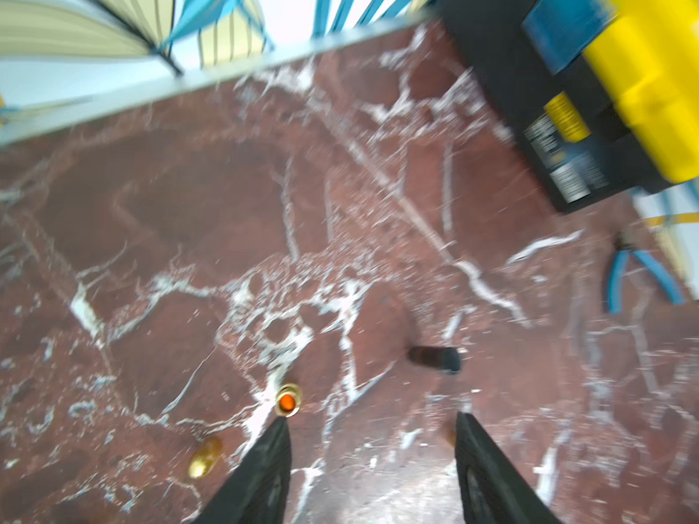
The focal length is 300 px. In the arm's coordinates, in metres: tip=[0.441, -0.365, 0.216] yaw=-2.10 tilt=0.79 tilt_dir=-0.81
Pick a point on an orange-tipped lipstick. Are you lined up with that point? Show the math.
Orange-tipped lipstick: pixel (289, 401)
Where the gripper would land if lowered straight down: (317, 376)
Gap right in the image ≈ -0.024 m
Gap up in the image ≈ -0.013 m
Image right, in the arm's axes = (cos(yaw), sin(yaw)) = (cos(-2.10), sin(-2.10)) = (-0.505, -0.863)
Image up, in the arm's axes = (-sin(yaw), cos(yaw)) = (0.863, -0.505)
Move = gap right × image right + gap up × image up = -0.024 × (-0.505, -0.863) + (-0.013) × (0.863, -0.505) = (0.001, 0.027) m
New position = tip + move = (0.441, -0.365) + (0.001, 0.027) = (0.442, -0.338) m
Distance to move = √(0.001² + 0.027²) = 0.027 m
Lined up (within 0.02 m)? 0.027 ≥ 0.02, so no
